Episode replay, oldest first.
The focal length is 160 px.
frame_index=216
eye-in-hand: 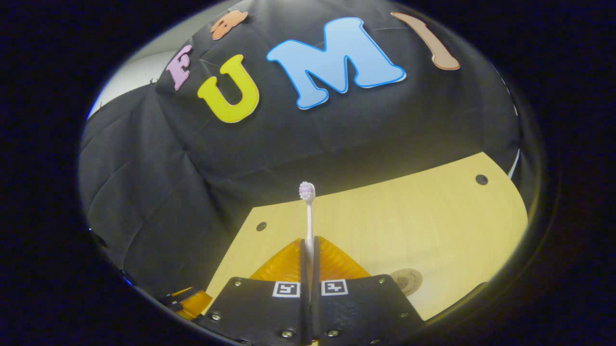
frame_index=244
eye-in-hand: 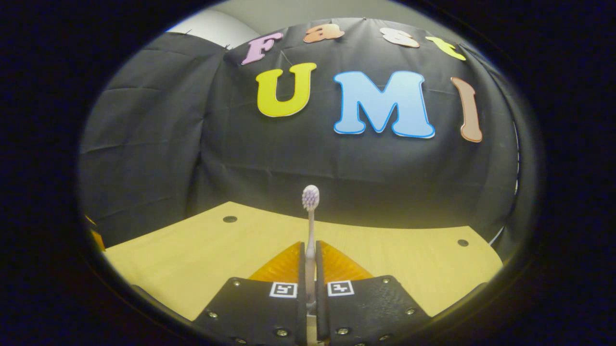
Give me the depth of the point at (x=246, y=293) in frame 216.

Roughly 5.9 centimeters

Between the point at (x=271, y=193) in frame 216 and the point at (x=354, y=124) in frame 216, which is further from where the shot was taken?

The point at (x=271, y=193) in frame 216

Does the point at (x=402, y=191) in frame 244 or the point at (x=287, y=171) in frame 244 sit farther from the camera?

The point at (x=287, y=171) in frame 244

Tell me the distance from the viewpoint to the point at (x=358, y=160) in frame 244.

Roughly 46.6 centimeters

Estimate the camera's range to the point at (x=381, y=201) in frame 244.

Roughly 45.9 centimeters

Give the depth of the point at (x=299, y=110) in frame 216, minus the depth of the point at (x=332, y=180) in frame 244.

-9.7 centimeters

